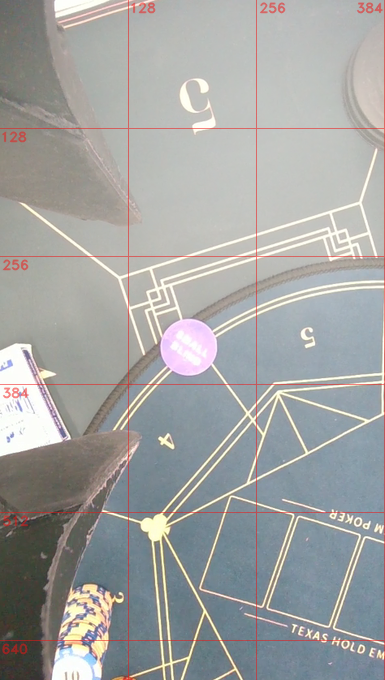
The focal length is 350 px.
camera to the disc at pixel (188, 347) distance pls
292mm
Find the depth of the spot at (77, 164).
97mm
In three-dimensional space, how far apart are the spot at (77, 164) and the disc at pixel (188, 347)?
205mm
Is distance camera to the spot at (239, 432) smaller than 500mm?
Yes
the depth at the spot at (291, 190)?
300mm
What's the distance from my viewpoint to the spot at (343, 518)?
304mm
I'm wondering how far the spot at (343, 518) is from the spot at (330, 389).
116mm
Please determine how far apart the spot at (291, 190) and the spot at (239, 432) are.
213mm
